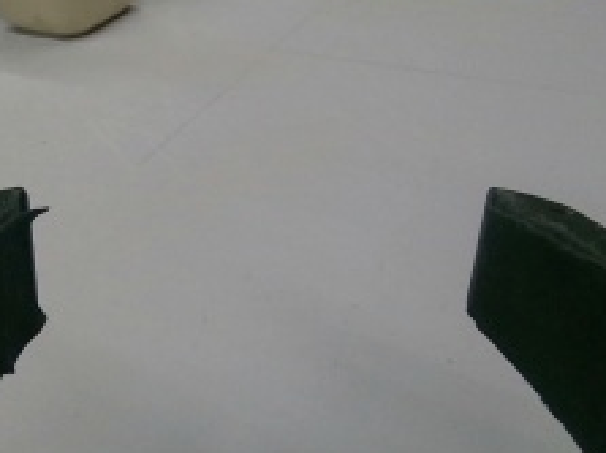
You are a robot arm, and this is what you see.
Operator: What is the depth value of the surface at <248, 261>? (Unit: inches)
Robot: approx. 8.1 inches
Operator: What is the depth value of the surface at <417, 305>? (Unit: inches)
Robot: approx. 7.6 inches
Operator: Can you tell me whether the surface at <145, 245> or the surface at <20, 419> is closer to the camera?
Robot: the surface at <20, 419>
